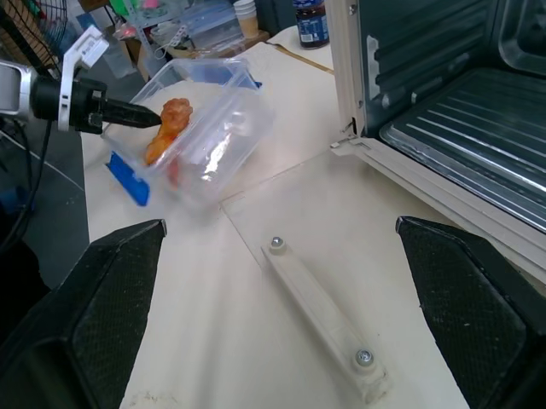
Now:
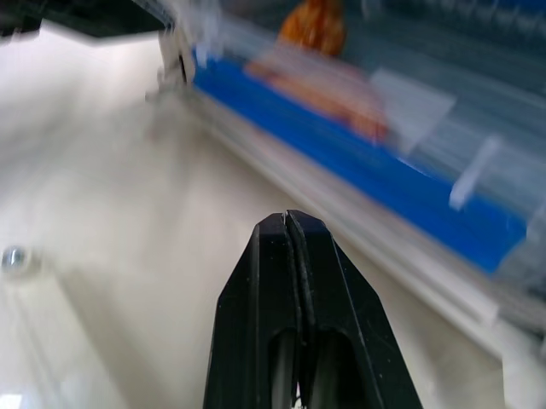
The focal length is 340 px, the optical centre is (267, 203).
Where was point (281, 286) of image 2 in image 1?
on the gripper
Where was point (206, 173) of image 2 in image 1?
[372, 181]
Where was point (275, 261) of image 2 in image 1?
on the gripper
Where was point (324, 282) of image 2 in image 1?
on the gripper
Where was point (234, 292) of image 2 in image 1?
on the gripper
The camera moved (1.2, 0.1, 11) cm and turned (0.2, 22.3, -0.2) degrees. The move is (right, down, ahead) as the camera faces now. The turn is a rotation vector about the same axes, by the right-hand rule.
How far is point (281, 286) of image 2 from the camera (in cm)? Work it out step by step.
Same point in image 1: it moves with the camera, so can't triangulate
Depth ≈ 6.3 cm
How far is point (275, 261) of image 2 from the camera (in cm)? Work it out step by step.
Same point in image 1: it moves with the camera, so can't triangulate
Depth ≈ 6.8 cm
